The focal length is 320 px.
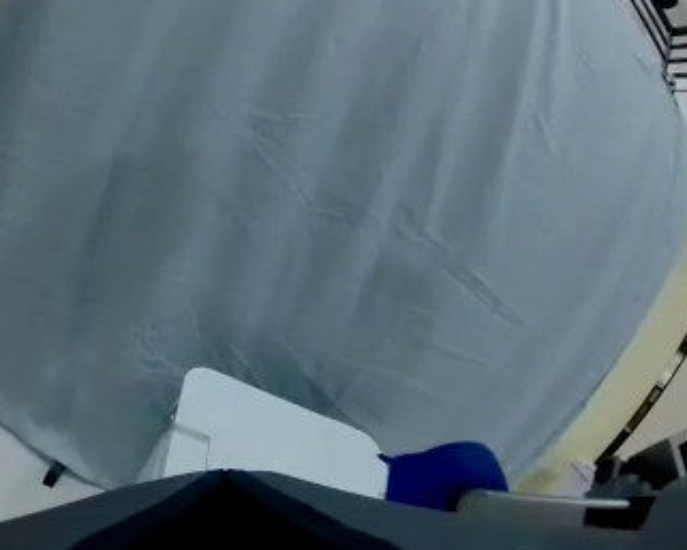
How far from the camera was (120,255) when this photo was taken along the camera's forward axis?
0.46m

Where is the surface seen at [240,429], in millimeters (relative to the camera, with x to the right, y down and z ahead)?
(-137, 223, 416)

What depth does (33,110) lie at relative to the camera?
0.36 m

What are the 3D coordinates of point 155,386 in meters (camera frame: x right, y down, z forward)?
(-0.348, 0.216, 0.518)

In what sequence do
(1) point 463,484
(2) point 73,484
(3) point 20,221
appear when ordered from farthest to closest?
(2) point 73,484, (3) point 20,221, (1) point 463,484

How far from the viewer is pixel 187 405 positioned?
382mm

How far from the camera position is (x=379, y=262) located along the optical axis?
60.2 cm

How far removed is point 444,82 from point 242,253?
19.13 inches

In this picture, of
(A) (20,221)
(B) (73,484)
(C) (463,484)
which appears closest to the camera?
(C) (463,484)

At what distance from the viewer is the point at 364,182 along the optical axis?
22.41 inches

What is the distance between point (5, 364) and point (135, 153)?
536mm

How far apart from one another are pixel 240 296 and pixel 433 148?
437 millimetres

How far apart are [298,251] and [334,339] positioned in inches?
7.00

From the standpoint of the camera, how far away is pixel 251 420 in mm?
447

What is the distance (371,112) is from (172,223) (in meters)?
0.39

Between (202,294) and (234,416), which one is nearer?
(234,416)

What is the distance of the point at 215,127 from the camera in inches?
18.86

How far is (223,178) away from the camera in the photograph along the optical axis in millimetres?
498

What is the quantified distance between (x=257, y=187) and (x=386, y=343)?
375 mm

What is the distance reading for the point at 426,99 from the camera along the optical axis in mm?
575

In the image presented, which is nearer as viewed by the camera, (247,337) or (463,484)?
(463,484)

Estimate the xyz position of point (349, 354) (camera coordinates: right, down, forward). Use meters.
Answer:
(0.016, 0.149, 0.617)
